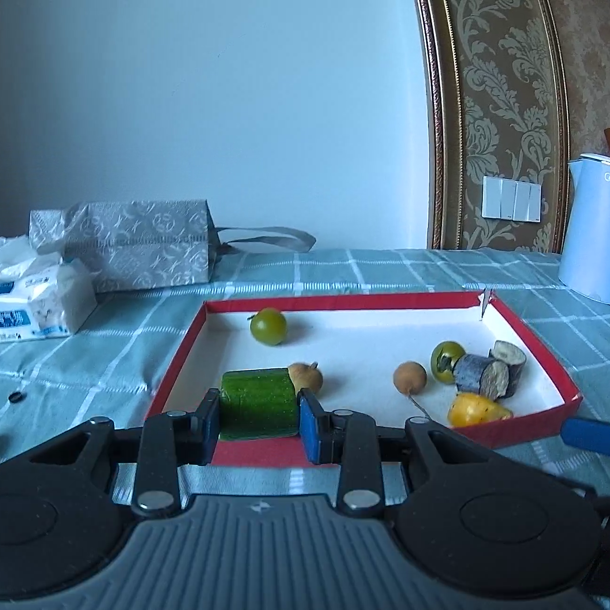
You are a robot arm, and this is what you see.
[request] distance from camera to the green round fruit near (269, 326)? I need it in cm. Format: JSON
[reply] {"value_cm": 32.6}
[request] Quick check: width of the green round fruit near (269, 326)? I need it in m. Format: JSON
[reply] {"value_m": 0.036}
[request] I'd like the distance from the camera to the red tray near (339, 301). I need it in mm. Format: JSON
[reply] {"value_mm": 357}
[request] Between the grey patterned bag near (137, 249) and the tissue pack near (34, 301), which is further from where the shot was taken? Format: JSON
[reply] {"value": "grey patterned bag"}
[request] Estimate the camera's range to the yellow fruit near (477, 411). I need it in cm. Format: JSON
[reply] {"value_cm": 19.1}
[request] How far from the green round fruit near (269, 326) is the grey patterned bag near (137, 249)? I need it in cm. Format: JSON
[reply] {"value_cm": 26.1}
